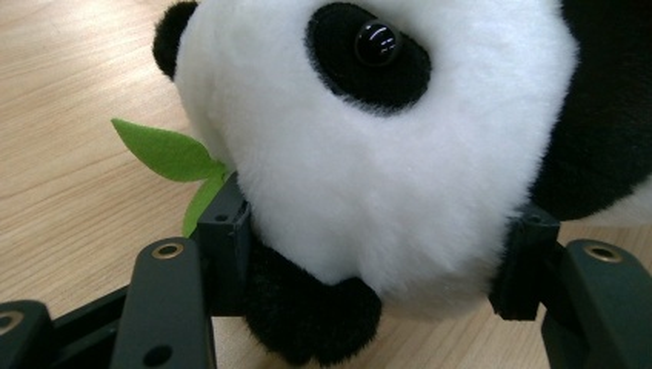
Prompt: Am I right that the spot at pixel (534, 346) is closer to the camera than the spot at pixel (471, 145), or not? (Y/N)
Response: N.

Prompt: From the camera, how far is the spot at pixel (432, 349) in millimetres?
Response: The depth is 126 millimetres.

Prompt: Camera-to-spot at pixel (372, 143) range in millimetres?
Response: The camera is 74 millimetres from the spot at pixel (372, 143).

Prompt: Looking at this photo, what's the depth of the spot at pixel (239, 297) in millimetres?
Response: It's about 75 millimetres away.

Prompt: What's the depth to the spot at pixel (419, 279) in millimetres?
Response: It's about 77 millimetres away.

Prompt: What distance is there between the spot at pixel (534, 346) and the spot at pixel (419, 279) in millimetres?
Response: Close to 93 millimetres.

